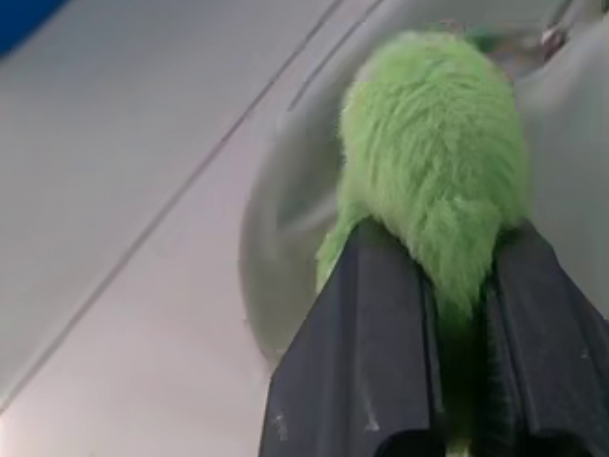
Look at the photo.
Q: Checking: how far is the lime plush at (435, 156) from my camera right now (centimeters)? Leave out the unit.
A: 7.8
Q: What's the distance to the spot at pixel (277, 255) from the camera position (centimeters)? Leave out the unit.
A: 12.0
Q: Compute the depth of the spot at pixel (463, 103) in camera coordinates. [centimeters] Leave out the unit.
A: 8.1
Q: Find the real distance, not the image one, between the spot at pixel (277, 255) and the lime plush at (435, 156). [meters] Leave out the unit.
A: 0.048
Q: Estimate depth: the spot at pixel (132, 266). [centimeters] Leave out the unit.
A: 30.3
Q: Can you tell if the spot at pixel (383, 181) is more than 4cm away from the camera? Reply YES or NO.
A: YES
